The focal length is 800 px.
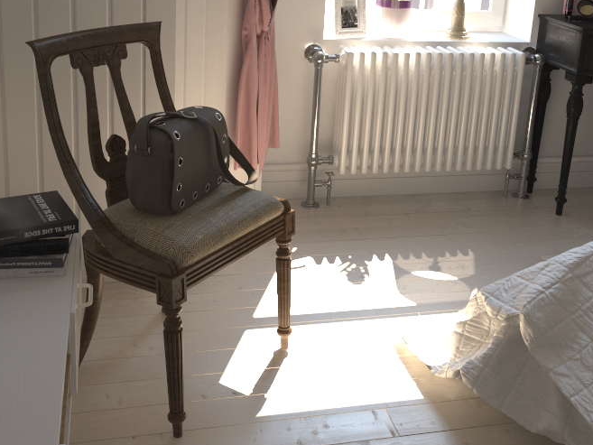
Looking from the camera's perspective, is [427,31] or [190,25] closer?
[190,25]

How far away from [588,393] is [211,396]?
94 cm

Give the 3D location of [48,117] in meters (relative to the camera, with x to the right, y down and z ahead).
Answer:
(-0.61, -0.26, 1.97)

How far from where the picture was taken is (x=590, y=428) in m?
1.89

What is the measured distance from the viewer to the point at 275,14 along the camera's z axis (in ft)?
10.3

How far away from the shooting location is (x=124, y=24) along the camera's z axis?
2.18 m

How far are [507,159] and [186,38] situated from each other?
1.63 meters

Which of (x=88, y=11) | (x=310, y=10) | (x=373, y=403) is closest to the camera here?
(x=373, y=403)

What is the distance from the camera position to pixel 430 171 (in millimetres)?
3555

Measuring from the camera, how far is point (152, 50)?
7.39 feet

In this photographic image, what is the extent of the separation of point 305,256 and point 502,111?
113cm

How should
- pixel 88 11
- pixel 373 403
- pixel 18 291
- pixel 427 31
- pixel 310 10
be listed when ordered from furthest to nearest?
pixel 427 31, pixel 310 10, pixel 88 11, pixel 373 403, pixel 18 291

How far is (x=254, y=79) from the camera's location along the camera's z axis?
107 inches

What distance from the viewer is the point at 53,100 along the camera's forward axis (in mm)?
1966

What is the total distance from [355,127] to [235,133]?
594 millimetres

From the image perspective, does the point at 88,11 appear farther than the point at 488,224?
No

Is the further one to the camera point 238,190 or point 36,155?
point 36,155

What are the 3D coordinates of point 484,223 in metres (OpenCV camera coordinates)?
(0.78, 0.00, 3.31)

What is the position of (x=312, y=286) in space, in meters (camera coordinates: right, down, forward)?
(0.06, 0.21, 2.74)

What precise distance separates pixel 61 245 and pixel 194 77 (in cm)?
97

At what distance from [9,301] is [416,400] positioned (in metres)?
1.08

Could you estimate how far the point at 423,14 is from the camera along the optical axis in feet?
11.5

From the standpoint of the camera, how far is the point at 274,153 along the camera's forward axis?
3.37 meters
